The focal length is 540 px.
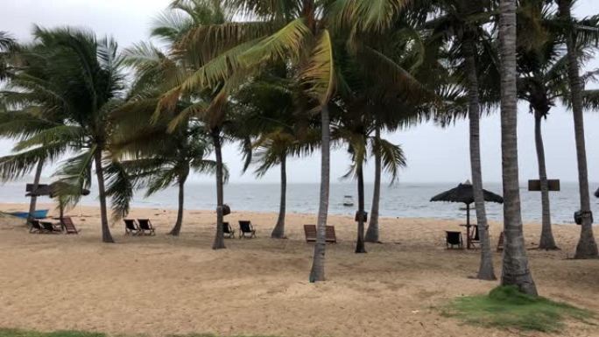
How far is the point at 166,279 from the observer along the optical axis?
998 centimetres

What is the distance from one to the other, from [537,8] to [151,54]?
979 cm

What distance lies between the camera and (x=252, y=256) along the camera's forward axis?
12.9 meters

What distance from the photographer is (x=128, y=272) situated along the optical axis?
10742mm

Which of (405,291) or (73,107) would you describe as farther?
(73,107)

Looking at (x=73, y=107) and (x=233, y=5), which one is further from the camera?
(x=73, y=107)

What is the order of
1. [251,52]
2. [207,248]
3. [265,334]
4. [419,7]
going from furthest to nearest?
[207,248]
[419,7]
[251,52]
[265,334]

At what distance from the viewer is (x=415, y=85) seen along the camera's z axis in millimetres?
9672

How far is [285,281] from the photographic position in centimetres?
946

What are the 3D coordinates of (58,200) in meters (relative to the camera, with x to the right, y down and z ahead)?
(-6.38, 0.83, 14.16)

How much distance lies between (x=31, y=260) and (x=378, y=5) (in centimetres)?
978

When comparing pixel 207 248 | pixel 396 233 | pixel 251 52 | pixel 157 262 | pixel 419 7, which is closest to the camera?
pixel 251 52

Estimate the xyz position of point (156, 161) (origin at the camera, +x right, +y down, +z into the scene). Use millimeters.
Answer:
(-4895, -240, 18312)

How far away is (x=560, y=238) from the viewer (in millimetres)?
19859

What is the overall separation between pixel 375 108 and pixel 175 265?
5669mm

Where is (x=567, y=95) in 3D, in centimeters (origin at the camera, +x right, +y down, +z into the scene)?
(823, -224, 1648)

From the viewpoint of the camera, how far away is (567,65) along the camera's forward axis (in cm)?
1459

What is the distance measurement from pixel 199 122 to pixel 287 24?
8.18m

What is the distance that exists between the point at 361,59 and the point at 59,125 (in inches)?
403

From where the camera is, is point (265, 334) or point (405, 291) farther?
point (405, 291)

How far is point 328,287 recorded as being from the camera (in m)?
8.78

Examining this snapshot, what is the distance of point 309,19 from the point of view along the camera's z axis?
8.88 m

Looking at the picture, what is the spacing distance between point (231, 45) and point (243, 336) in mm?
5262
